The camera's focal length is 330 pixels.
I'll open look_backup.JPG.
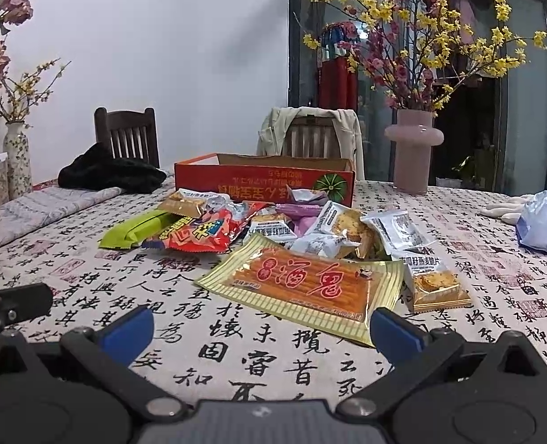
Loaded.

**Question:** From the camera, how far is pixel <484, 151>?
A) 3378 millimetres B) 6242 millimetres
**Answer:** A) 3378 millimetres

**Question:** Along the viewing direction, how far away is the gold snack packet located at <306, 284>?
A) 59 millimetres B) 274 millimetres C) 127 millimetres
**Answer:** B) 274 millimetres

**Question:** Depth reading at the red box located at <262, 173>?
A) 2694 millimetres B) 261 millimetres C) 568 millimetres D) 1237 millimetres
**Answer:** C) 568 millimetres

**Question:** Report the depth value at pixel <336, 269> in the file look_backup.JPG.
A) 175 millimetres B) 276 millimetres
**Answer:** B) 276 millimetres

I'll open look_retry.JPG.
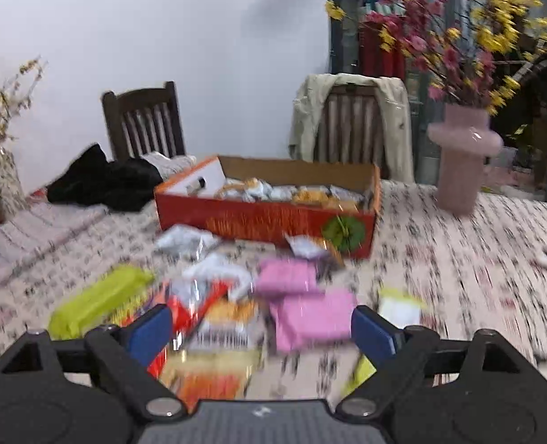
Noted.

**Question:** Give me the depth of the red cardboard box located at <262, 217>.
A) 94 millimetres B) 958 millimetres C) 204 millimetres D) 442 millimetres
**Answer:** D) 442 millimetres

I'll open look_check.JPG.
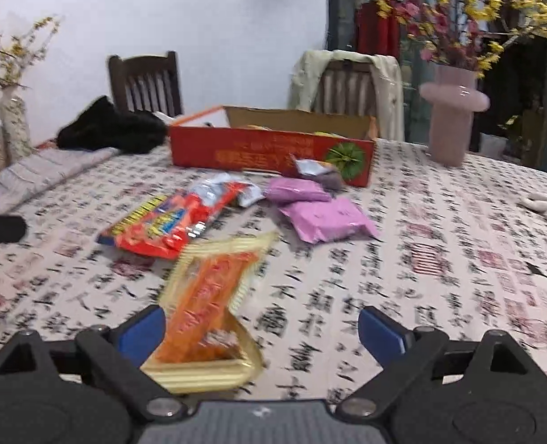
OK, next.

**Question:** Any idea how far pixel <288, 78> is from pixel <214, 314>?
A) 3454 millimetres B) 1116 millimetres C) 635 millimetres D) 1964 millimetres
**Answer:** D) 1964 millimetres

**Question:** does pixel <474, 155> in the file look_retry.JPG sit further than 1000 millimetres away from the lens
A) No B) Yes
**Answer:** A) No

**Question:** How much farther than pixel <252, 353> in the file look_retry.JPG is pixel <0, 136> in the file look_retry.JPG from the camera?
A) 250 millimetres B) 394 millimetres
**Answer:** A) 250 millimetres

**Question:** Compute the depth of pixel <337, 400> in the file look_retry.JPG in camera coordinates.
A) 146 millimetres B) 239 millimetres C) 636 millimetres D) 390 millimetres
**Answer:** B) 239 millimetres

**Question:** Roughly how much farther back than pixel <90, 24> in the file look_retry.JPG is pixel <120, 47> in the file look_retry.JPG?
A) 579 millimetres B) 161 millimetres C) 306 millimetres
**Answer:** B) 161 millimetres

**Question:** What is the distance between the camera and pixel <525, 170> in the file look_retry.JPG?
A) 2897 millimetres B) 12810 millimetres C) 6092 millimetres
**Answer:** A) 2897 millimetres

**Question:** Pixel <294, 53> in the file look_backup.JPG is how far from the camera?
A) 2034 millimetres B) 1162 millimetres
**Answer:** A) 2034 millimetres

